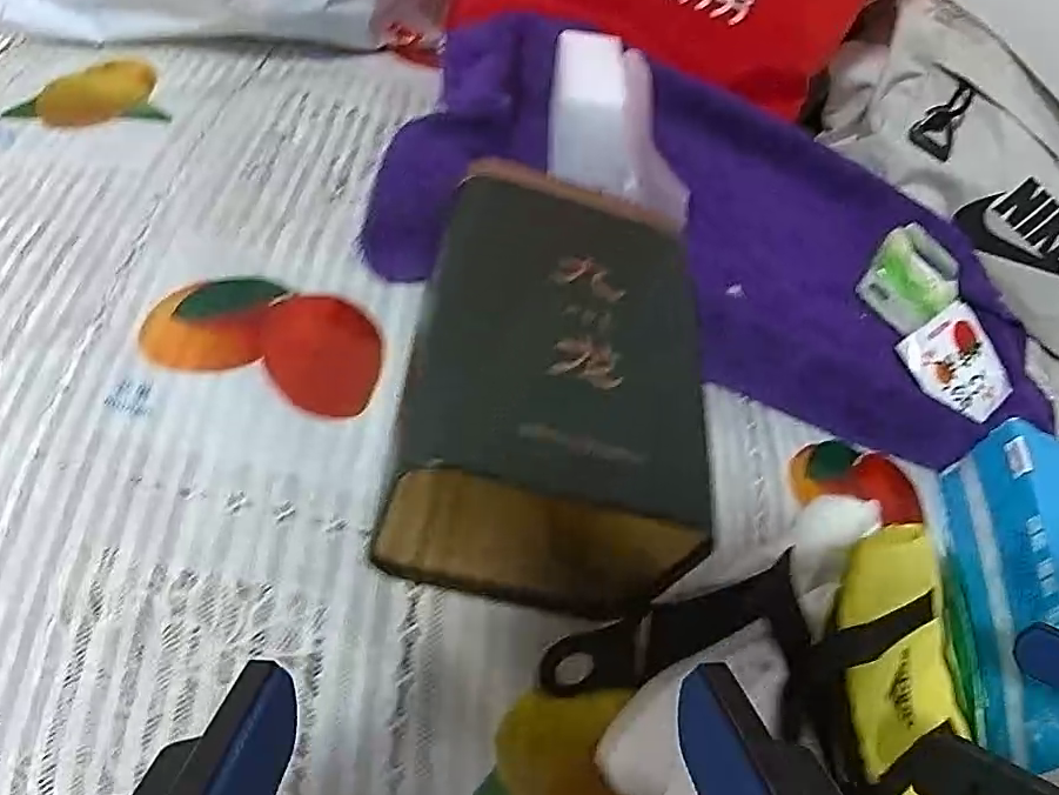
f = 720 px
Sorting the image centre and the blue pack by x descending, which comes first, the centre or the object? the object
To tow the blue pack further from the centre of the photo, which side of it should the rope be tied to, left or right? right
